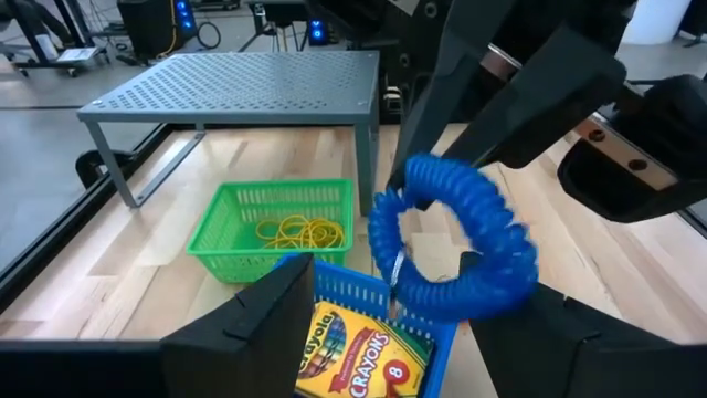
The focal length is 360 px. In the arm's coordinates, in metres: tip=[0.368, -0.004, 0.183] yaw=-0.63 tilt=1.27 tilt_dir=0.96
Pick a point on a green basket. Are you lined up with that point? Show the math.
Green basket: at (276, 226)
Where the gripper would land, going straight down: (389, 264)
Error right in the picture ≈ -0.113 m
Error up in the picture ≈ 0.241 m
Picture right, in the arm's axes = (cos(yaw), sin(yaw)) = (cos(-0.63), sin(-0.63)) = (0.808, -0.589)
Picture up, in the arm's axes = (-sin(yaw), cos(yaw)) = (0.589, 0.808)
Move = error right · picture right + error up · picture up = -0.113 · (0.808, -0.589) + 0.241 · (0.589, 0.808) = (0.051, 0.261) m
Target = tip + move = (0.368, -0.004) + (0.051, 0.261) = (0.419, 0.257) m
Distance to move = √(0.051² + 0.261²) = 0.266 m
Lined up (within 0.02 m)? 0.266 ≥ 0.02, so no
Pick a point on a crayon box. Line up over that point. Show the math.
Crayon box: at (359, 354)
Where the gripper would land, going straight down: (389, 264)
Error right in the picture ≈ -0.016 m
Error up in the picture ≈ 0.065 m (measured in the arm's xy plane; from this camera angle, the point appears below the landing spot)
Picture right, in the arm's axes = (cos(yaw), sin(yaw)) = (cos(-0.63), sin(-0.63)) = (0.808, -0.589)
Picture up, in the arm's axes = (-sin(yaw), cos(yaw)) = (0.589, 0.808)
Move = error right · picture right + error up · picture up = -0.016 · (0.808, -0.589) + 0.065 · (0.589, 0.808) = (0.025, 0.062) m
Target = tip + move = (0.368, -0.004) + (0.025, 0.062) = (0.393, 0.058) m
Distance to move = √(0.025² + 0.062²) = 0.067 m
Lined up before moving (within 0.02 m)? 0.067 ≥ 0.02, so no
